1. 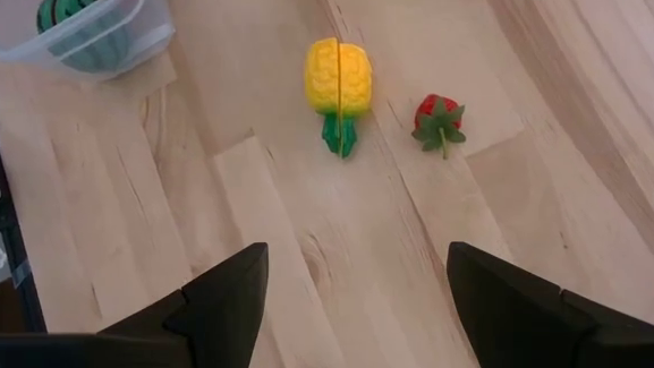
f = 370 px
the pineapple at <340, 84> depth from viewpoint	0.248 metres
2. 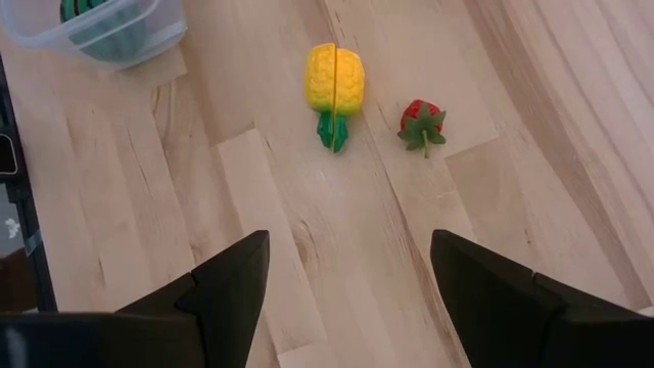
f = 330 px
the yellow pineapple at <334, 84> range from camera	0.245 metres
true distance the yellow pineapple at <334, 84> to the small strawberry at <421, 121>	0.070 metres
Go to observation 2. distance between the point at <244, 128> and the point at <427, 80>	0.164 metres
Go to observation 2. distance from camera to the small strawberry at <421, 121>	0.245 metres
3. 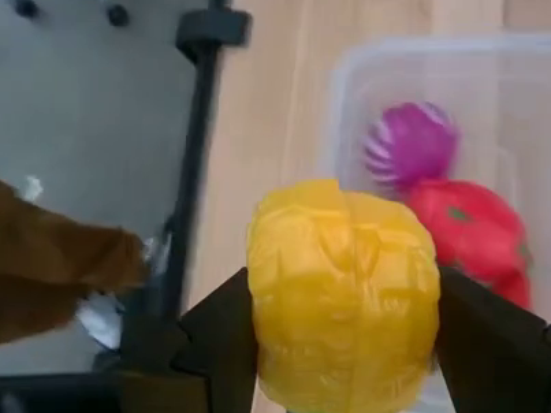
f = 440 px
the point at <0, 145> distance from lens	1.469 metres
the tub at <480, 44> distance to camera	0.201 metres
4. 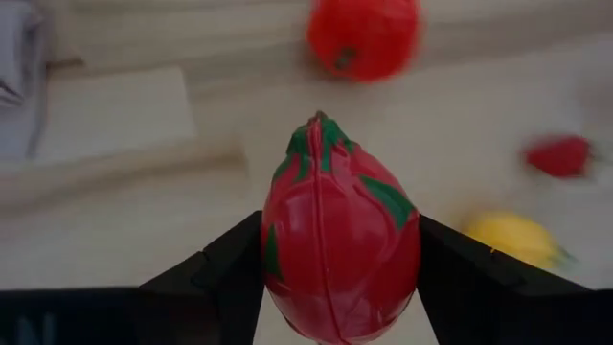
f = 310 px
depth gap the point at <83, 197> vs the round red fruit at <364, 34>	0.035 metres
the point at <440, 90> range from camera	0.201 metres
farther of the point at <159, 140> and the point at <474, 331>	the point at <159, 140>
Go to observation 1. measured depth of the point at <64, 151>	0.337 metres
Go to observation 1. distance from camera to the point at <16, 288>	0.327 metres
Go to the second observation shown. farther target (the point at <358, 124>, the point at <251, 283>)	the point at <358, 124>
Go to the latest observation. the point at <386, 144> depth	0.201 metres
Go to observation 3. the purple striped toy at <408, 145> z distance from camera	0.232 metres
